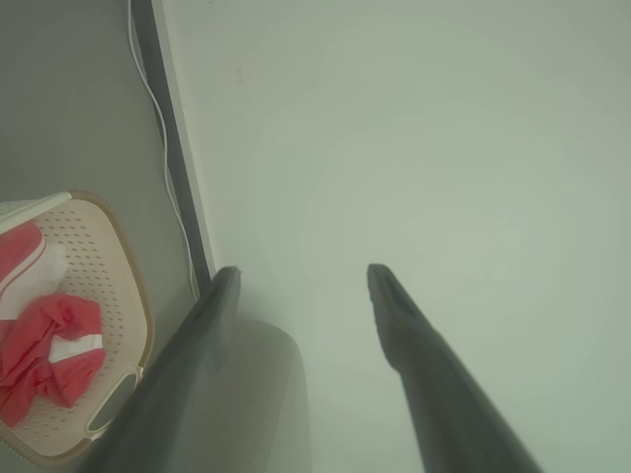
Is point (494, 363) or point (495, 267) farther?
point (494, 363)

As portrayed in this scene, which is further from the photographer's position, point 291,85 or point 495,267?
point 495,267

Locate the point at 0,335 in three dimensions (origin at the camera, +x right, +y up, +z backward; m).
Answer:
(-0.369, -0.116, -0.347)

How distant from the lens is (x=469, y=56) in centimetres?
58.5

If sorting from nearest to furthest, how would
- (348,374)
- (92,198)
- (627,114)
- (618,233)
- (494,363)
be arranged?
(92,198) < (627,114) < (618,233) < (494,363) < (348,374)

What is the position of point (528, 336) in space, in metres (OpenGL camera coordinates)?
(0.565, -0.265, -0.826)

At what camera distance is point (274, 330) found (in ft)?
2.665

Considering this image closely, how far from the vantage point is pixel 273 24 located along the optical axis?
619 mm

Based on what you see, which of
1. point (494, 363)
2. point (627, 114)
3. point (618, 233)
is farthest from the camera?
point (494, 363)

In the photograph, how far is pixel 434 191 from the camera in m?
0.708

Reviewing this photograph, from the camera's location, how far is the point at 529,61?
571 millimetres

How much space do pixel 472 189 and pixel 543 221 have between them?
176 millimetres

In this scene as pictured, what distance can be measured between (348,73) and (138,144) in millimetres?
459

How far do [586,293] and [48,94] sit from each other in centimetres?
114.9

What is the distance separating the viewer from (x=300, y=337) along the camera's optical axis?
98.2 centimetres

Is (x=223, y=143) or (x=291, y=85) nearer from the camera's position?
(x=291, y=85)

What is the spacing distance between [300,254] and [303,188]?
18.3cm

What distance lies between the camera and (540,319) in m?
0.799

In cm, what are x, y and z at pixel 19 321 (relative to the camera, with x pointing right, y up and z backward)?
(-35.4, -10.2, -35.9)

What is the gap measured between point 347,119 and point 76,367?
62.9cm

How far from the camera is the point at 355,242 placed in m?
0.801

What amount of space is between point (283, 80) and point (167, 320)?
2.083 feet

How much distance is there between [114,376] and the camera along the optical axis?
0.454 metres
